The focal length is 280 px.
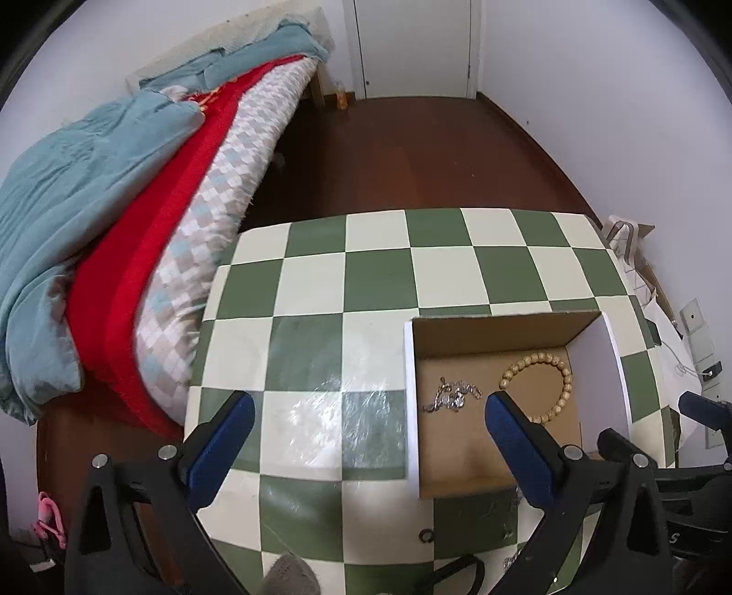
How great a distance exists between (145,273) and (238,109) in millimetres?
612

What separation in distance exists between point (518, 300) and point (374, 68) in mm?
2046

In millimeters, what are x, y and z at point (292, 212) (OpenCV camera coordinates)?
(-297, -380, 1017)

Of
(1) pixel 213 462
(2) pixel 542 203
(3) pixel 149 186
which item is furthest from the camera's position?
(2) pixel 542 203

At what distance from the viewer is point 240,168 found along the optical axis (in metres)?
0.463

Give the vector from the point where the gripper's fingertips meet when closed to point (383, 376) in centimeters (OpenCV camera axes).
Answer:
(1.4, 2.3, 11.2)

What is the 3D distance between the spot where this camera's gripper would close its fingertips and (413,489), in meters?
0.073

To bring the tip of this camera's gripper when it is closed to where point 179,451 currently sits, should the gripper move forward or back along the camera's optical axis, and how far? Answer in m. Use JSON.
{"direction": "back", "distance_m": 0.067}

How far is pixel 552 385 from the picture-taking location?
0.715 feet

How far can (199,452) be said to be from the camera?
0.214 ft

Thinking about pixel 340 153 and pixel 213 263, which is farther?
pixel 340 153

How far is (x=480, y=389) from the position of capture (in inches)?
8.90

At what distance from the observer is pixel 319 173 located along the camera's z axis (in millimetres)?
1141

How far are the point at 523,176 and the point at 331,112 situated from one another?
1293 mm

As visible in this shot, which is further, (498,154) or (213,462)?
(498,154)

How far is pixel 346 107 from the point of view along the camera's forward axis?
156.7cm

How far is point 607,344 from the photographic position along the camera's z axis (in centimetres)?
16.8

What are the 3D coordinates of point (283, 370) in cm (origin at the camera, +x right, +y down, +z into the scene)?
(-8.0, 5.6, 25.2)

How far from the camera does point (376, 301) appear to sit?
281 millimetres

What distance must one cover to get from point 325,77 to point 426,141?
1004mm

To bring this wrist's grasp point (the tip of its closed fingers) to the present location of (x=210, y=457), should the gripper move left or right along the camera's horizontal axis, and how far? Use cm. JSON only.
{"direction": "left", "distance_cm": 4.9}

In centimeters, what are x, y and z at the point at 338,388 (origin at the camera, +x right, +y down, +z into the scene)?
(-2.6, 6.9, 24.0)

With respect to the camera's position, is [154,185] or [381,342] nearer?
[381,342]

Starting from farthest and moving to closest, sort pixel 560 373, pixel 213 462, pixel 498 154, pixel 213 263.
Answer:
pixel 498 154 > pixel 213 263 > pixel 560 373 > pixel 213 462

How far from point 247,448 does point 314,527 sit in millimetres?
93

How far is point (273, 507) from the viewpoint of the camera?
18.8 cm

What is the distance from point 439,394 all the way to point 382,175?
1076mm
